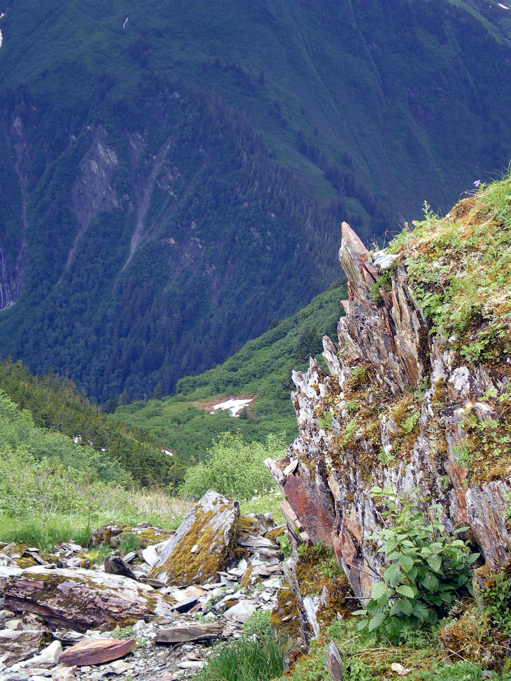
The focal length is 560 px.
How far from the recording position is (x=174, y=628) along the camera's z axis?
885 cm

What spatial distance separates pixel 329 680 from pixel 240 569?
20.7ft

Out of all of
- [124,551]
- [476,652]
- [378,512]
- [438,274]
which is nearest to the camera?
[476,652]

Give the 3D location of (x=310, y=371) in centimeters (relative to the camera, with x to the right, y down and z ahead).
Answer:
(104, 58, 1056)

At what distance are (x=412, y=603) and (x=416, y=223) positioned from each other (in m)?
6.36

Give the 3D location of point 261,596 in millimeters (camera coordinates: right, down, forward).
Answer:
(114, 4748, 10398)

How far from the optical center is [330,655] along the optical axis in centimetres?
596

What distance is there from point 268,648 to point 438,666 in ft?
8.28

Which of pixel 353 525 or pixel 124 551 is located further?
pixel 124 551

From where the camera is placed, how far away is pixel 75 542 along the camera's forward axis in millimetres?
13852

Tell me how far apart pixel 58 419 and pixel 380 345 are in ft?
253

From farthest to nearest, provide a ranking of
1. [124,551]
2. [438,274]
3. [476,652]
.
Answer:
[124,551] → [438,274] → [476,652]

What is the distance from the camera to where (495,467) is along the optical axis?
620 cm

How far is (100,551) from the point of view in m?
13.3

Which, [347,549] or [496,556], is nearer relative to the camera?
[496,556]

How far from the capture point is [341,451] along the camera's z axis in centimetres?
848

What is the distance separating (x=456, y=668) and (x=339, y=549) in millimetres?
2568

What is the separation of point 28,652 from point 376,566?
5747 millimetres

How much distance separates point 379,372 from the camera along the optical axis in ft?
29.7

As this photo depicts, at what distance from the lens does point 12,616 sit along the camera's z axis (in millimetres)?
9742

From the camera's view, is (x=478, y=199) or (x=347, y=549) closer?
(x=347, y=549)

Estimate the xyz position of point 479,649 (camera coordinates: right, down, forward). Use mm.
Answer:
(2204, 3041, 5504)

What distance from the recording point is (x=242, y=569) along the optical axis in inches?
473
